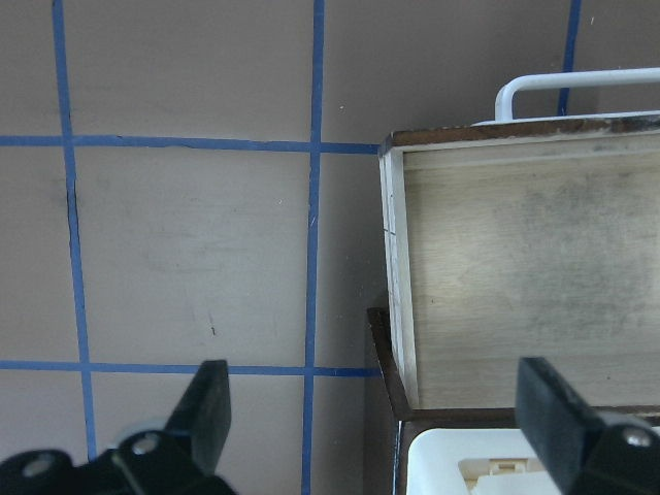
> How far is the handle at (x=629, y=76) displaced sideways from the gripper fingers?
Right by 18.5 cm
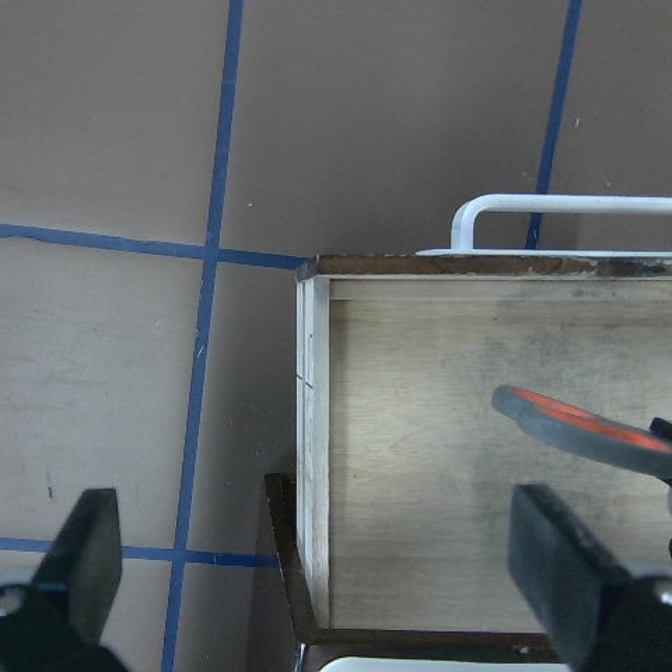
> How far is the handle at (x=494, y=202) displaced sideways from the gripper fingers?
Right by 10.4 cm
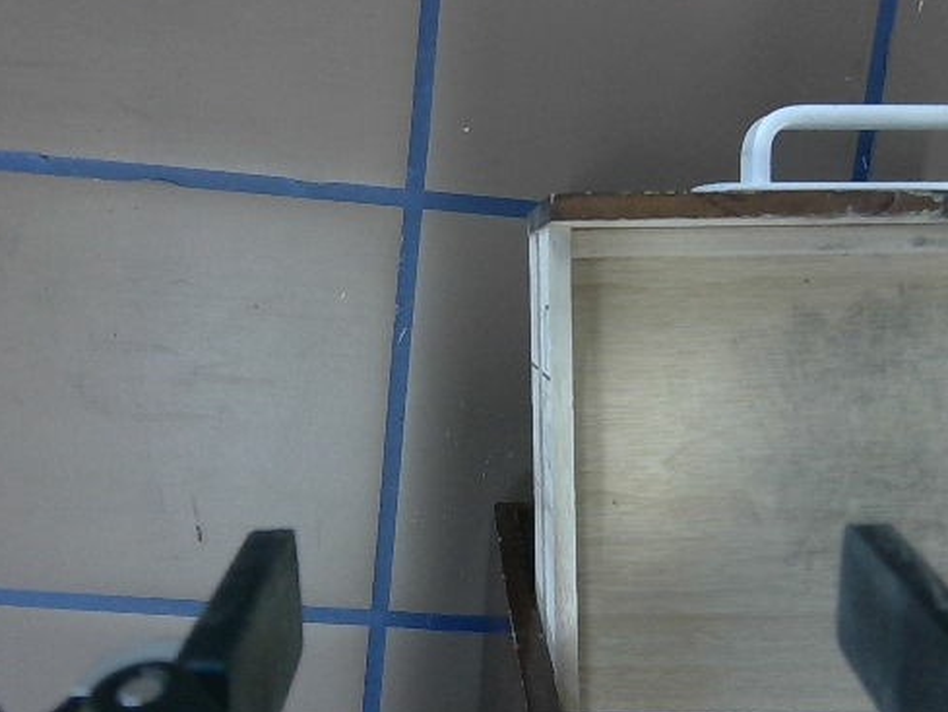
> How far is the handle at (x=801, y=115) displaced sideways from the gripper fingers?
Right by 9.6 cm
